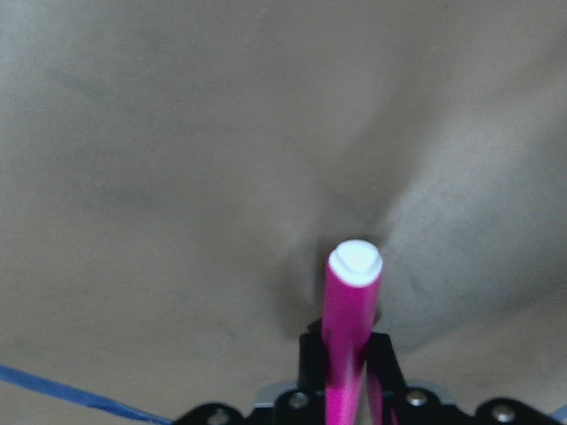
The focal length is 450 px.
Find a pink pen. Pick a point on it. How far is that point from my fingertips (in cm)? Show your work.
Where the fingertips would meet: pixel (345, 366), depth ≈ 16.0 cm
Pink pen: pixel (355, 263), depth ≈ 12.5 cm
Ahead = object depth - fingertip depth = 12.5 - 16.0 = -3.5 cm
Right of the fingertips ≈ 0.0 cm
Down from the fingertips ≈ -4.2 cm
Distance = √(ahead² + right² + down²) = √((-3.5)² + 0.0² + (-4.2)²) = 5.5 cm
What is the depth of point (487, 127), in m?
0.113
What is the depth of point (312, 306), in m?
0.148
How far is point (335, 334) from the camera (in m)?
0.139
